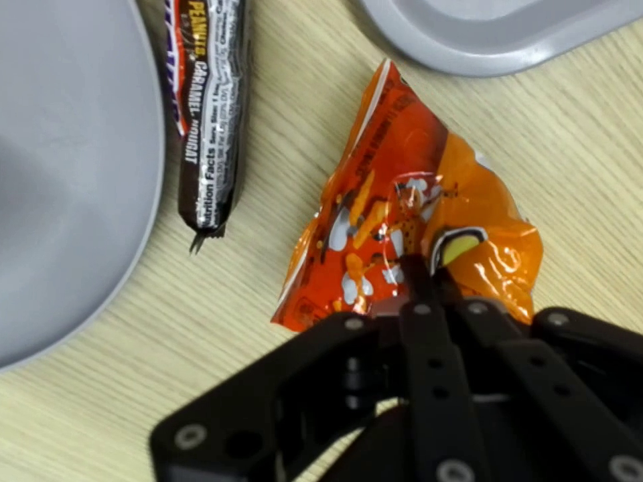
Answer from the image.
**Question:** I need to know: is the grey tray at x=489, y=63 over 39 cm from the camera?
**Answer:** Nope

**Question:** the depth at the dark candy bar at x=211, y=127 (cm)?
**Answer:** 18.4 cm

**Question:** I'd like the distance from the camera to the point at x=499, y=347. Measure in cm.
**Answer:** 10.1 cm

**Question:** Which is more close to camera, the round grey plate at x=68, y=133 or the point at x=201, y=35?
**Answer:** The point at x=201, y=35

**Question:** Is the camera more than 40 cm away from the point at x=31, y=432?
**Answer:** Nope

**Question:** What is the depth value of the point at x=560, y=94 (cm)?
**Answer:** 21.4 cm

**Question:** How far from the dark candy bar at x=211, y=127 is the round grey plate at x=68, y=133 (cm)?
**Answer:** 6.8 cm

